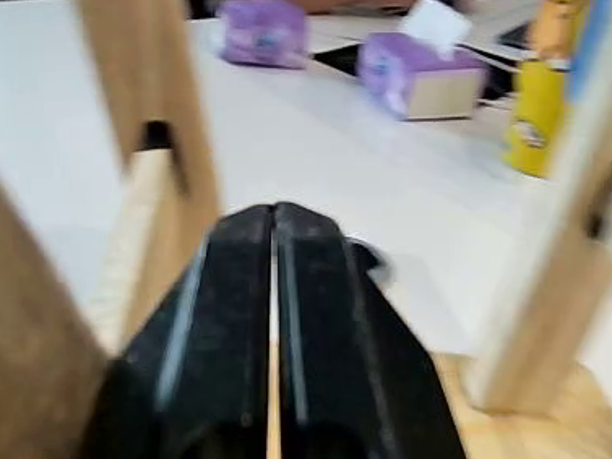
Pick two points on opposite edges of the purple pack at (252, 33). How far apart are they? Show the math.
Physical size: about 11.0 cm
Edges: (222, 35), (306, 31)
Apparent size = sqrt((306 - 222)^2 + (35 - 31)^2) = 84 px
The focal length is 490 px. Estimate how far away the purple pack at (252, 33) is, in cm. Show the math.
Distance from the camera = focal length * physical size / apparent size = 490 * 11.0 / 84 = 64.2 cm
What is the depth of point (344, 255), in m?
0.08
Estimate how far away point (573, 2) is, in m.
0.39
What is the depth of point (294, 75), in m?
0.64
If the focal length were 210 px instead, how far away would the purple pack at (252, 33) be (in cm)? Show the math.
Distance from the camera = focal length * physical size / apparent size = 210 * 11.0 / 84 = 27.5 cm
